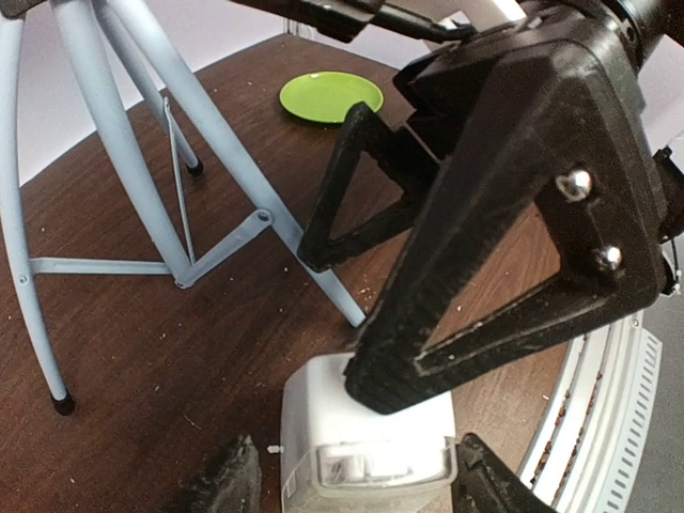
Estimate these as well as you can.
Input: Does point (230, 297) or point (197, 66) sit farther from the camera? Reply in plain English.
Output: In this photo, of point (230, 297) and point (197, 66), the more distant one is point (197, 66).
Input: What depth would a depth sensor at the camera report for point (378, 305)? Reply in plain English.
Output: Looking through the camera, point (378, 305) is about 7.4 cm away.
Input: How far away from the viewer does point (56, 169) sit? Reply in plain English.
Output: The image puts point (56, 169) at a depth of 39.9 cm.
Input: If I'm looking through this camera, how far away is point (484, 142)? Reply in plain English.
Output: Point (484, 142) has a depth from the camera of 5.7 cm.
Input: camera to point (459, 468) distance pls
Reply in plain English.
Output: The estimated depth of point (459, 468) from the camera is 7.9 cm.
